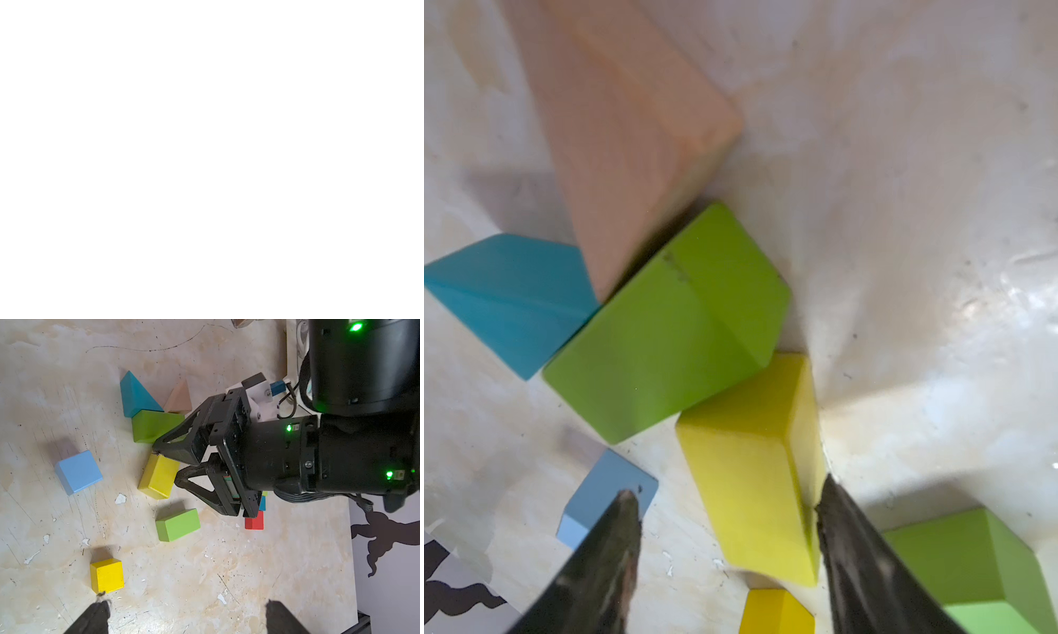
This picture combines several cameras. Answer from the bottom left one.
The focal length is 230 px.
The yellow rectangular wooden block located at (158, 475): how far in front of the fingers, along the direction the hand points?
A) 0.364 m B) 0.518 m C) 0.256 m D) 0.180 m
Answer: D
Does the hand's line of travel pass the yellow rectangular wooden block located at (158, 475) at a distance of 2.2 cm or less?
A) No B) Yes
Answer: A
